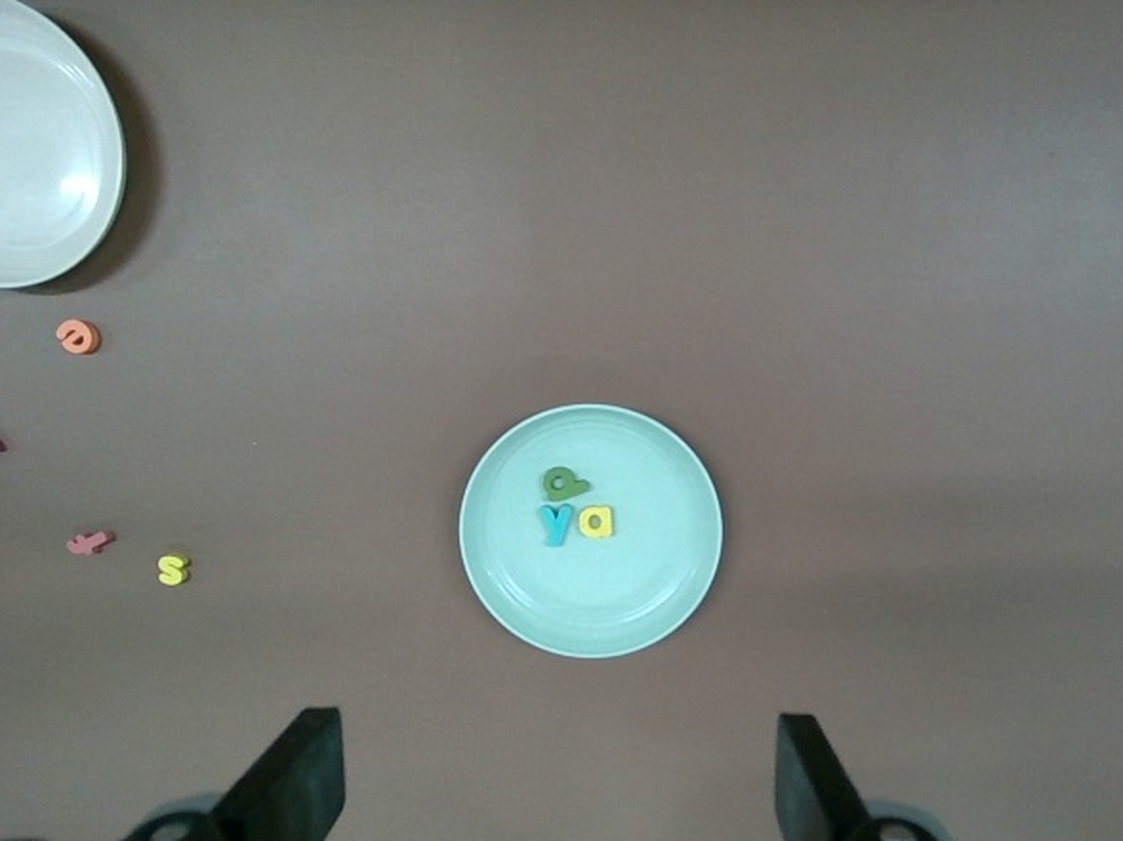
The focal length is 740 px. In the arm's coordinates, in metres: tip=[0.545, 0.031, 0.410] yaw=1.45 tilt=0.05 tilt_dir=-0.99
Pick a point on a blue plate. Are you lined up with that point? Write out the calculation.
Blue plate: pixel (592, 533)
Going straight down, the gripper lands at: (615, 460)
Gap right in the image ≈ -0.019 m
Gap up in the image ≈ -0.058 m
Image right, in the arm's axes = (cos(yaw), sin(yaw)) = (cos(1.45), sin(1.45)) = (0.121, 0.993)
Image up, in the arm's axes = (-sin(yaw), cos(yaw)) = (-0.993, 0.121)
Move = gap right · image right + gap up · image up = -0.019 · (0.121, 0.993) + (-0.058) · (-0.993, 0.121) = (0.055, -0.026) m
Goal = tip + move = (0.545, 0.031) + (0.055, -0.026) = (0.600, 0.005) m
Length of the move = √(0.055² + (-0.026)²) = 0.061 m
Lined up (within 0.02 m)? 0.061 ≥ 0.02, so no
